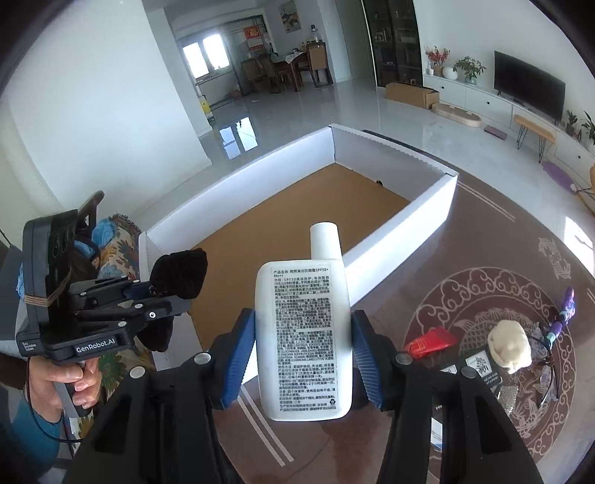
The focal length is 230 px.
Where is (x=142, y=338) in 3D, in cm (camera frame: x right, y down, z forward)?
(-13.2, 6.9, 14.6)

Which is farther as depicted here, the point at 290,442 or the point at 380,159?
the point at 380,159

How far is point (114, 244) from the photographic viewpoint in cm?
68.6

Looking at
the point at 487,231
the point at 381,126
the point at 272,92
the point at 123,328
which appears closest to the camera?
the point at 123,328

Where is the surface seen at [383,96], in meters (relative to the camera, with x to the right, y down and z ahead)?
(1.112, -2.161, 2.420)

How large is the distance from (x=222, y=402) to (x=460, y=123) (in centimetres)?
274.8

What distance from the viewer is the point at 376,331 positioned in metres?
0.26

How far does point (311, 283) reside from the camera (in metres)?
0.11

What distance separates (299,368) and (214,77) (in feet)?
17.33

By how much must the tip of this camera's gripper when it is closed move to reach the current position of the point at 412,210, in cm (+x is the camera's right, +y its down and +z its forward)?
(12.4, -8.7, 10.6)

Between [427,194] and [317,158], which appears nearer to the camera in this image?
[427,194]

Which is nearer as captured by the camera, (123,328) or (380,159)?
(123,328)

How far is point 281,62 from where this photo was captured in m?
3.03

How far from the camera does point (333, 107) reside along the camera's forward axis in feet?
7.83

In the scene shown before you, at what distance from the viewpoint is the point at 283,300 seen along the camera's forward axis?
11.1 cm

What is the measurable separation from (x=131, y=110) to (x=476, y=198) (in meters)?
2.10

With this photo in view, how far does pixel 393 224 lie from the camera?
22.8cm

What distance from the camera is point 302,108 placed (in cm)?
257.2

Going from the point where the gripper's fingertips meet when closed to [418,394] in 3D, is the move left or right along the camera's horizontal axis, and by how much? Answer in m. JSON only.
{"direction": "right", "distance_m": 0.036}

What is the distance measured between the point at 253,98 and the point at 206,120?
150.4cm

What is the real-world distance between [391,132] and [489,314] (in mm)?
1965

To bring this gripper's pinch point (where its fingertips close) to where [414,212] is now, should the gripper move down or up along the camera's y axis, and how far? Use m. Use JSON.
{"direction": "up", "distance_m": 0.084}

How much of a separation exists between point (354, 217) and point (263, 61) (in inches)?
182.59

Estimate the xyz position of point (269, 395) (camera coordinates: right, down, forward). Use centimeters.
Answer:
(-1.6, 7.0, 9.8)

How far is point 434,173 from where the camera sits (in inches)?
11.48

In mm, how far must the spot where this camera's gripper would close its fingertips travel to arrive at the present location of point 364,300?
184

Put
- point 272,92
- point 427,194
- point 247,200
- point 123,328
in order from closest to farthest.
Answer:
1. point 123,328
2. point 427,194
3. point 247,200
4. point 272,92
